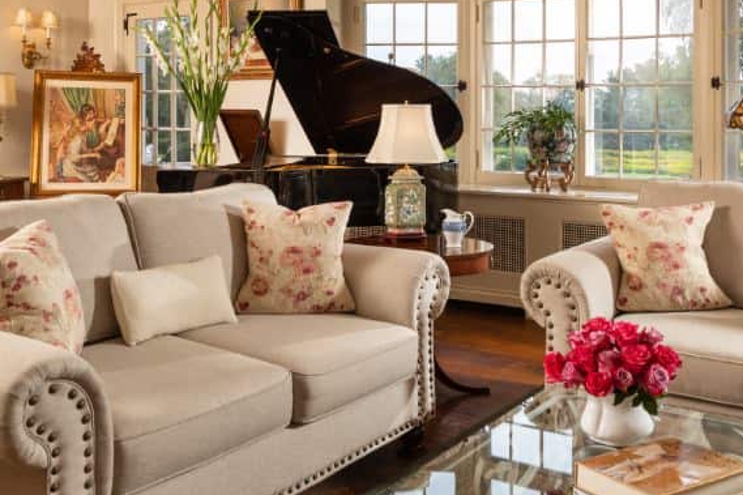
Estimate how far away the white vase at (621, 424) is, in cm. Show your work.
Opposite edges: (581, 413), (653, 432)
Physical size: about 17.6 cm
Size in pixels = sqrt((653 - 581)^2 + (432 - 413)^2) = 74 px
Focal length: about 910 px
Depth = focal length * physical size / size in pixels = 910 * 17.6 / 74 = 216.4 cm
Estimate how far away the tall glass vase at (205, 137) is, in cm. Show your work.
Opposite edges: (205, 119), (205, 167)
Physical size: about 27.8 cm
Size in pixels = 167 - 119 = 48 px
Depth = focal length * physical size / size in pixels = 910 * 27.8 / 48 = 527.0 cm
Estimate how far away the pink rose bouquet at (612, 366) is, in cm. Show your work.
Opposite edges: (546, 353), (668, 389)
Physical size: about 29.1 cm
Size in pixels = sqrt((668 - 546)^2 + (389 - 353)^2) = 127 px
Depth = focal length * physical size / size in pixels = 910 * 29.1 / 127 = 208.5 cm
